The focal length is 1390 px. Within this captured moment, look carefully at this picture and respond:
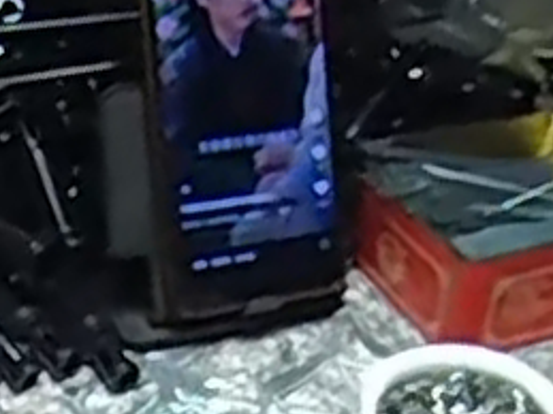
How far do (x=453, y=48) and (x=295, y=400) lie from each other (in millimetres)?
321

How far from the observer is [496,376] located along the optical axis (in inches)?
20.67

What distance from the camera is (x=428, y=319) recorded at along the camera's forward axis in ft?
1.924

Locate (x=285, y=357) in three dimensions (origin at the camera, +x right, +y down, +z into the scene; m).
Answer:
(0.003, 0.061, 0.565)

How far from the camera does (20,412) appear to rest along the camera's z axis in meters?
0.518

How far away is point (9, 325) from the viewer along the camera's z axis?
1.774 feet

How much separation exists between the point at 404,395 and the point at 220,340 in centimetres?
8.6

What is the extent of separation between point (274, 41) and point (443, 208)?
108 millimetres

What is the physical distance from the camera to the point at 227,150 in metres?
0.548

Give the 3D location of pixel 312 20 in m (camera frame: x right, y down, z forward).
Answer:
(0.014, -0.074, 0.561)

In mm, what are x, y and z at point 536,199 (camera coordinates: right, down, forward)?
(118, -3, 641)

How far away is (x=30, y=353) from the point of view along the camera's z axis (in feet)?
1.758

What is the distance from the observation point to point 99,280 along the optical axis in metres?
0.562

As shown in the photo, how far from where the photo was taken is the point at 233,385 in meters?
0.546

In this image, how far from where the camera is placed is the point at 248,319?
56.7cm
